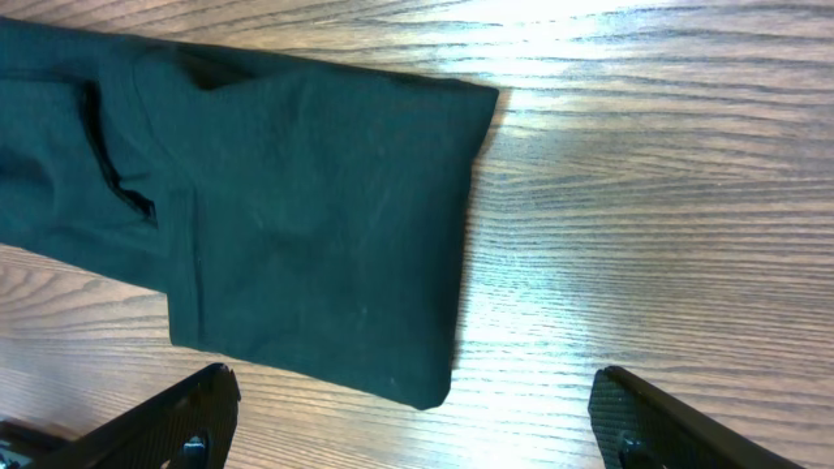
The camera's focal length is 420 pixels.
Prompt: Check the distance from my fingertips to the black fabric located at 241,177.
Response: Approximately 18.3 cm

